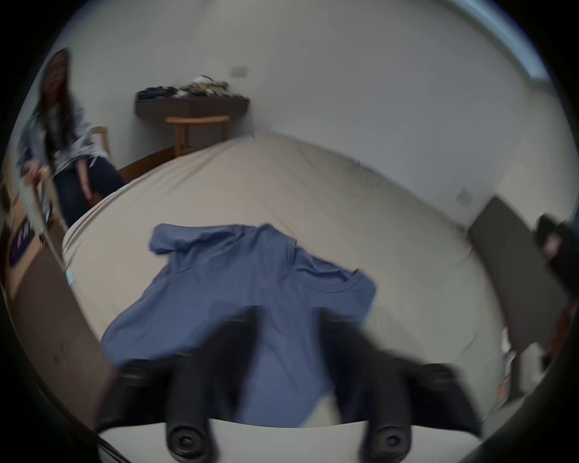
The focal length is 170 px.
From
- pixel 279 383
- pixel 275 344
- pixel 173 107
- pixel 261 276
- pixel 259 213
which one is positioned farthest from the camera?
pixel 173 107

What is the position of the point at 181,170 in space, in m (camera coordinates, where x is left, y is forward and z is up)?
(0.372, 0.488, 0.213)

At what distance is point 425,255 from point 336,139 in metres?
0.99

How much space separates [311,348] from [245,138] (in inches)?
39.65

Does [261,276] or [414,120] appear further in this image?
[414,120]

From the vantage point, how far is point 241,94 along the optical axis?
3.688ft

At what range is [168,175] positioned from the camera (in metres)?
0.45

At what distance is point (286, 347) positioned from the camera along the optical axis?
0.759 ft

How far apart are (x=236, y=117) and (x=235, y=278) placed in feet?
5.02

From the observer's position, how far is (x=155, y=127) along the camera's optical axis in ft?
3.80

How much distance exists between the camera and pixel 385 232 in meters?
0.59

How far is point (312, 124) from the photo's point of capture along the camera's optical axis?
44.27 inches

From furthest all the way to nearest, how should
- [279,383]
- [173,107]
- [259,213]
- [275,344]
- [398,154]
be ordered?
[398,154] > [173,107] > [259,213] > [275,344] > [279,383]

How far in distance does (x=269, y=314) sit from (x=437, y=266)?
29.15 inches

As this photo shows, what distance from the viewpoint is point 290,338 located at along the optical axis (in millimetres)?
226

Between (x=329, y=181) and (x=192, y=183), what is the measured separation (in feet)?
1.83

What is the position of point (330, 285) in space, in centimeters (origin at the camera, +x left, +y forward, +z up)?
(-8.7, 34.7, -11.3)

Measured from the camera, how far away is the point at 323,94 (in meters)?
0.96

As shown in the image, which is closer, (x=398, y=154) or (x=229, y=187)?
(x=229, y=187)

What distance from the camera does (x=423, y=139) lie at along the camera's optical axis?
0.86 m

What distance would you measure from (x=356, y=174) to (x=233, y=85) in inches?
50.80

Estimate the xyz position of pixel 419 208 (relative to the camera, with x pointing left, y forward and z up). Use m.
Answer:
(-0.895, 0.965, 0.164)

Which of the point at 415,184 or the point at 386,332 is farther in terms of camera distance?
the point at 415,184
